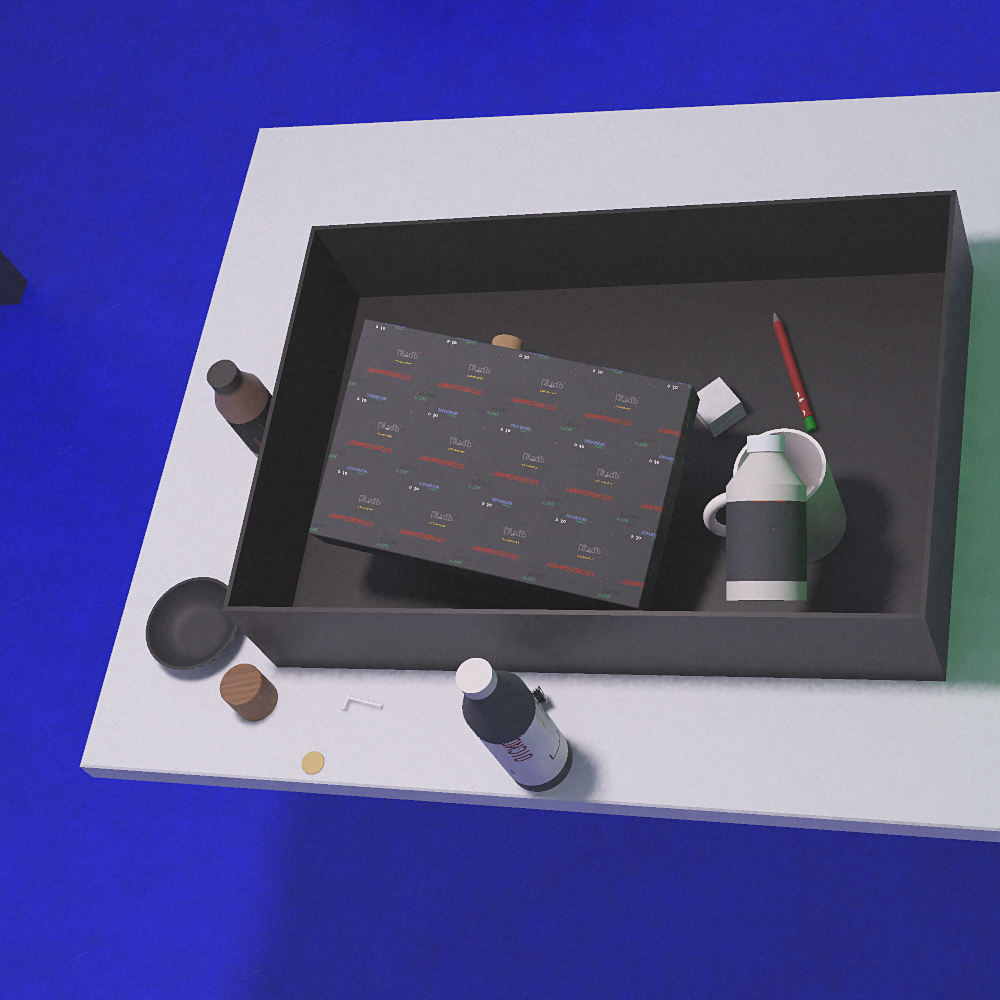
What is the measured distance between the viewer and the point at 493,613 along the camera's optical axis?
1.761m

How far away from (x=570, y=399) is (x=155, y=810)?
1049 millimetres

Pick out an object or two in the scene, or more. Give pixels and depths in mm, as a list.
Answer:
- bottle [513, 726]: 1698 mm
- block [718, 407]: 1899 mm

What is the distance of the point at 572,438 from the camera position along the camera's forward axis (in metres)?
1.807

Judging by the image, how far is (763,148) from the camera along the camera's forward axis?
205.3 cm

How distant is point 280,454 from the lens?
1946 mm

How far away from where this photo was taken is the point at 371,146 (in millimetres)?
2211

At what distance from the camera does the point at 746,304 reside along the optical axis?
1.971 meters

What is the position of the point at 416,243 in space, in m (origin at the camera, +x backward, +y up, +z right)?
(-2.013, 0.241, -0.078)

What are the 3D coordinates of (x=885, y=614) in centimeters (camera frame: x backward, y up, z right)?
(-165.2, -8.8, 29.7)

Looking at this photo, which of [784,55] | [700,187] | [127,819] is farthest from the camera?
[784,55]

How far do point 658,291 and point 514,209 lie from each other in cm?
19.3

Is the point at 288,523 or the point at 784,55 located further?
the point at 784,55

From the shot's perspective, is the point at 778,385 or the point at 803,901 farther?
the point at 803,901

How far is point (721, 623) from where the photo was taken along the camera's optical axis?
170.7 centimetres

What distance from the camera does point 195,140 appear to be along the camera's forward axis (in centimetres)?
314.4

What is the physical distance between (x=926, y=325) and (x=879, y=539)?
0.214 metres

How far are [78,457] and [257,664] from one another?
1057mm
